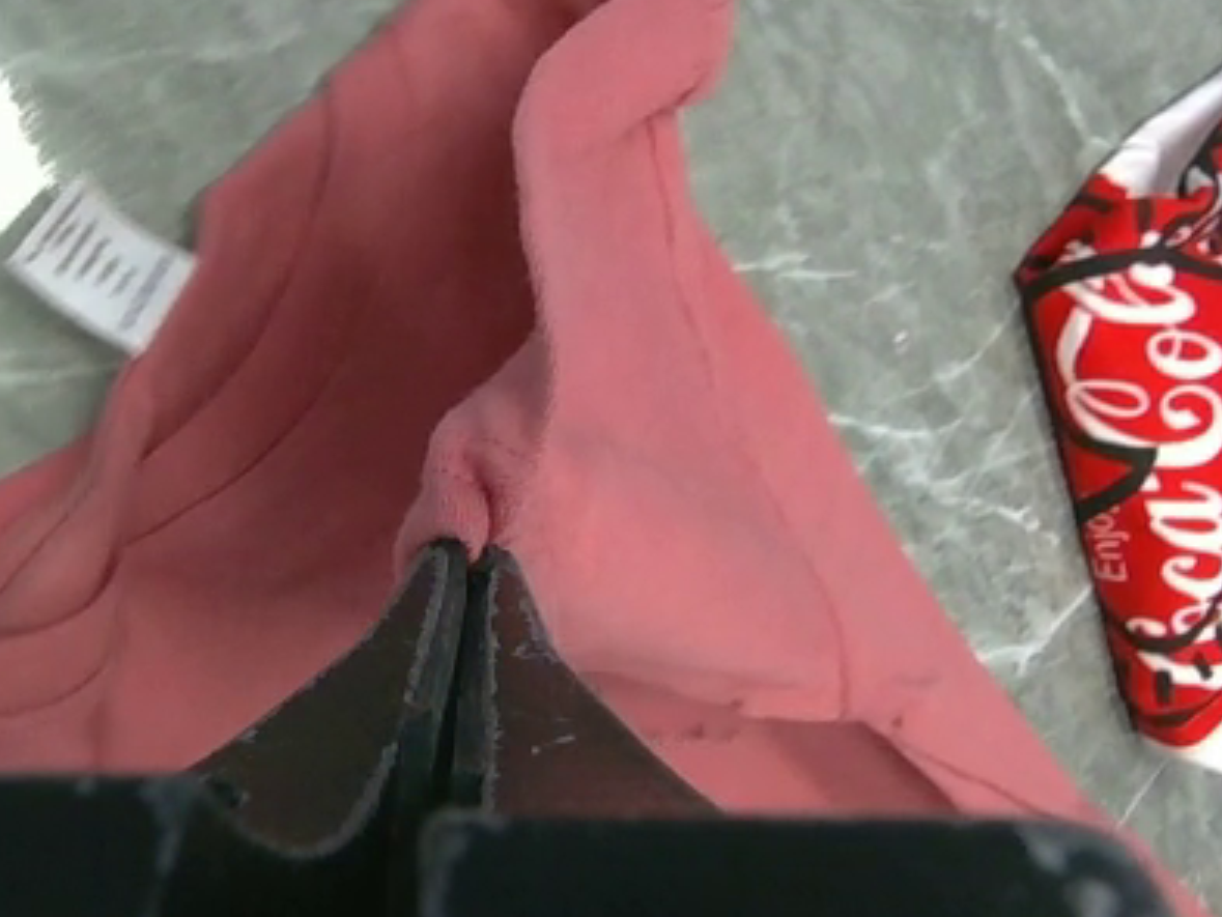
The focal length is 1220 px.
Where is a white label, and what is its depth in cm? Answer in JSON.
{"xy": [110, 275], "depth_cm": 26.2}
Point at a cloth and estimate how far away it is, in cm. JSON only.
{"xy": [1217, 312], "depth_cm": 44.6}
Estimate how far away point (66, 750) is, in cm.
26.8
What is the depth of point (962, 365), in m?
0.434
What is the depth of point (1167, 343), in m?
0.437
